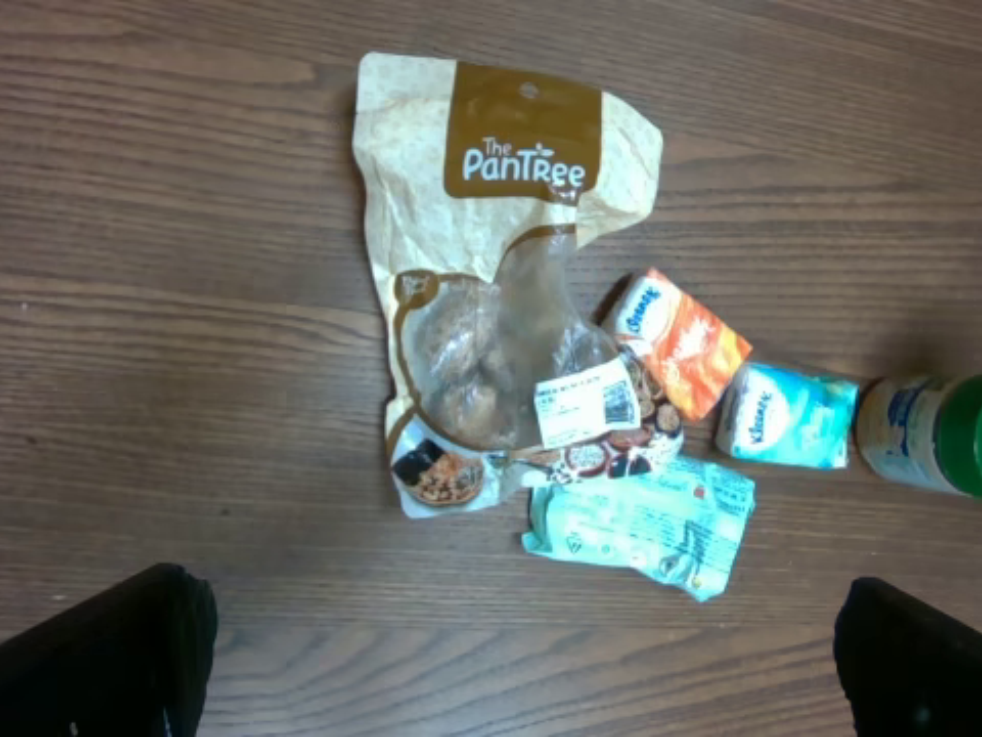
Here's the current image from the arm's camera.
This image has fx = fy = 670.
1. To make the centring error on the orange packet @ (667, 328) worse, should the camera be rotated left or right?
left
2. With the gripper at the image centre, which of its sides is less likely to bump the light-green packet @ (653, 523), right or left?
left
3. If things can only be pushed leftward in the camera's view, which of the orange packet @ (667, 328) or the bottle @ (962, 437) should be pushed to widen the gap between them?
the orange packet
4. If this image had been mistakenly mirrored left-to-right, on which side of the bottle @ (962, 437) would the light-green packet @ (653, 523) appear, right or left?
right
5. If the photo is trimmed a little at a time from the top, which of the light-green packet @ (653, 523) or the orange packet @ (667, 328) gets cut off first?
the orange packet
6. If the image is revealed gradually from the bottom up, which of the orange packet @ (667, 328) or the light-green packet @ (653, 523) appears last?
the orange packet
